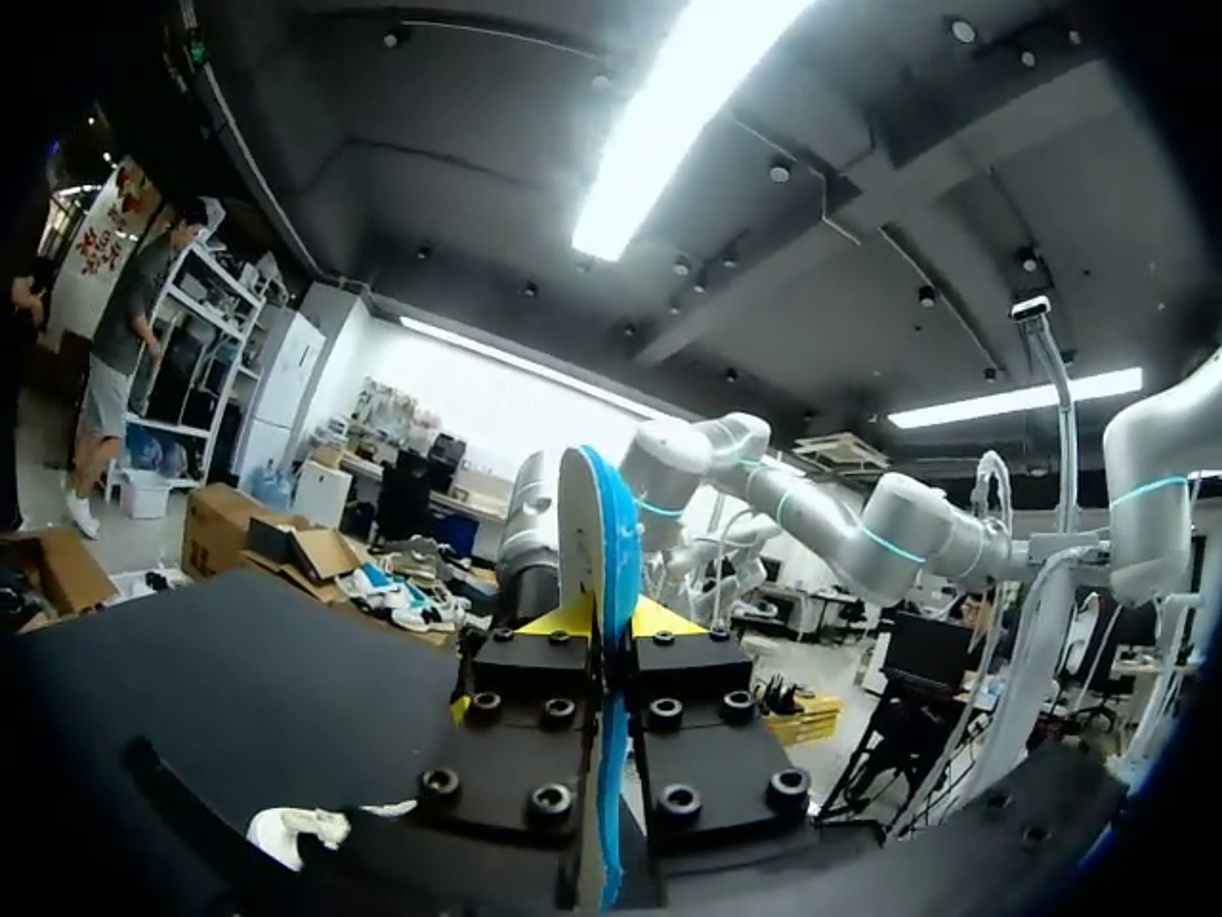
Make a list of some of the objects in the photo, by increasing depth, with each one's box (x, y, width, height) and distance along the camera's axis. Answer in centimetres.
1. cardboard box: [290, 527, 73, 56]; 115.8 cm
2. yellow crate: [764, 695, 78, 50]; 188.2 cm
3. white refrigerator: [233, 309, 92, 182]; 304.3 cm
4. white object: [294, 460, 57, 67]; 310.4 cm
5. black office chair: [376, 453, 57, 90]; 316.1 cm
6. cardboard box: [309, 445, 35, 25]; 349.6 cm
7. black office chair: [832, 600, 35, 46]; 532.8 cm

